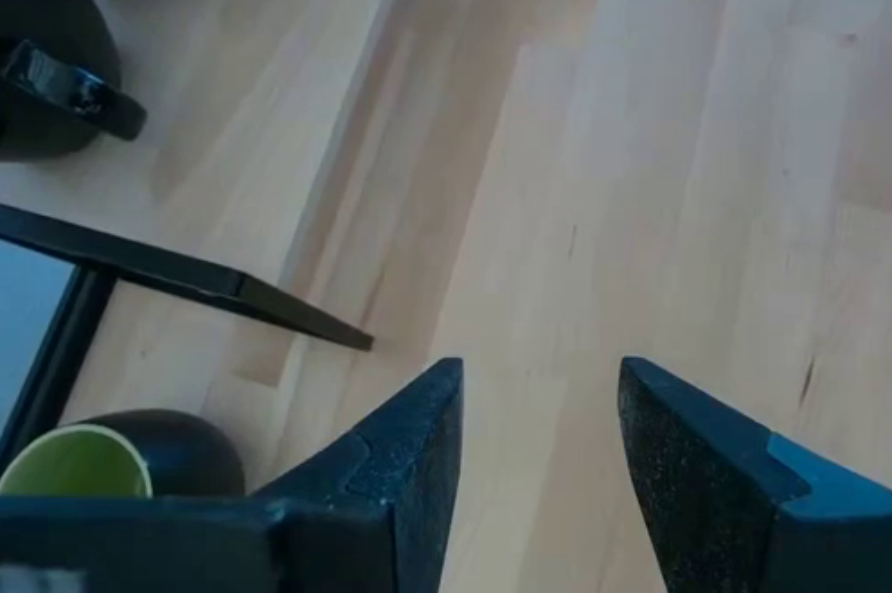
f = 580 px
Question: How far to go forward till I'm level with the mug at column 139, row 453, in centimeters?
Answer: About 14.3 centimeters.

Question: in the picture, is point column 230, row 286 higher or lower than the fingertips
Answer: Higher.

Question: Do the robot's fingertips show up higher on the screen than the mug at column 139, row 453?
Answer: Yes.

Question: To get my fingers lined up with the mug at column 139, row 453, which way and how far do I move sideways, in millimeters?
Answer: 183 millimeters left.

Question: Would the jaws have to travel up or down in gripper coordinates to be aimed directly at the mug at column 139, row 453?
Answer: Down.

